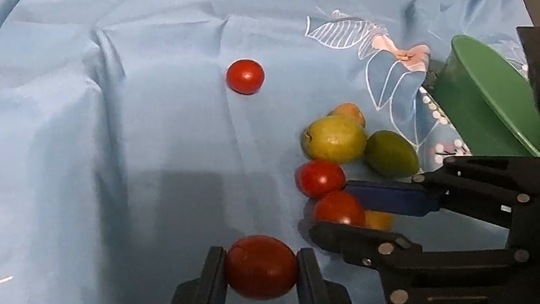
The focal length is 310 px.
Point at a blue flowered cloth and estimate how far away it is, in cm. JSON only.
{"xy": [58, 150], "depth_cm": 14.9}
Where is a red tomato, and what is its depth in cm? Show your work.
Position in the image: (260, 265)
Edges: (224, 267), (297, 267)
Apparent span = 297 - 224 = 73 px
Real span ~ 2.6 cm
Distance = focal length * real span / apparent span = 310 * 2.6 / 73 = 11.0 cm
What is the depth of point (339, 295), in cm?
8.8
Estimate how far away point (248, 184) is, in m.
0.195
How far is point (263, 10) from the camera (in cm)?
29.3
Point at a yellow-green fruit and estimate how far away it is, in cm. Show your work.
Position in the image: (336, 138)
Edges: (303, 132), (365, 144)
Apparent span = sqrt((365 - 303)**2 + (144 - 132)**2) = 63 px
Real span ~ 4.4 cm
Distance = focal length * real span / apparent span = 310 * 4.4 / 63 = 21.7 cm
